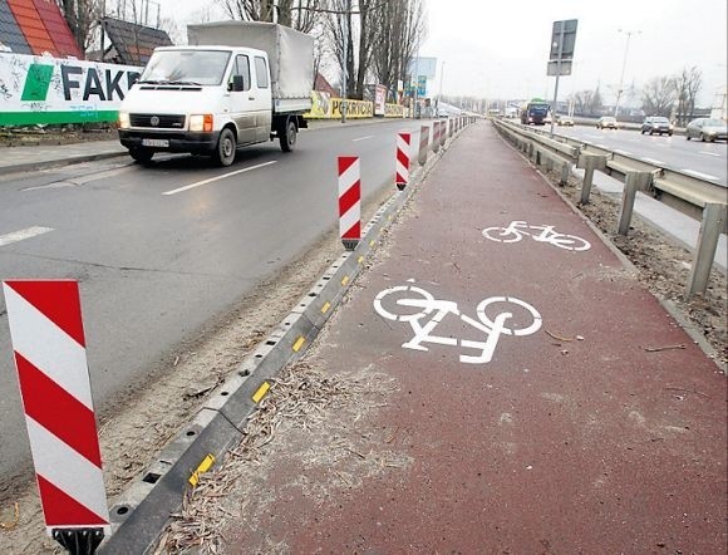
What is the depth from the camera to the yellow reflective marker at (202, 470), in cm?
255.9
